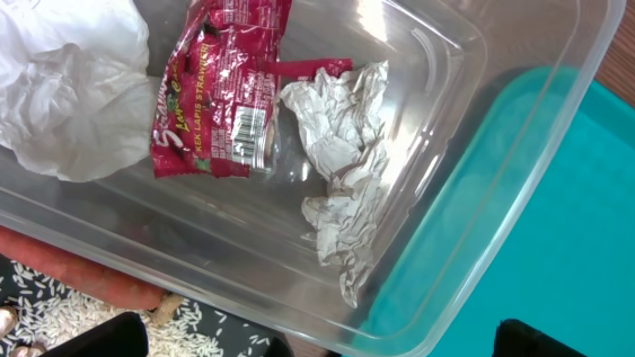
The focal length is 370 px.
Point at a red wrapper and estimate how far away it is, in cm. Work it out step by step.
Position in the image: (220, 90)
Edges: (155, 170), (285, 24)
Size in pixels = sqrt((285 - 155)^2 + (170 - 24)^2) = 195 px
Physical size: about 10.3 cm
Depth = focal length * physical size / size in pixels = 370 * 10.3 / 195 = 19.5 cm
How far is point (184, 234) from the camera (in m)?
0.227
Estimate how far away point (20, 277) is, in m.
0.221
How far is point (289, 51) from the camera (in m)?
0.217
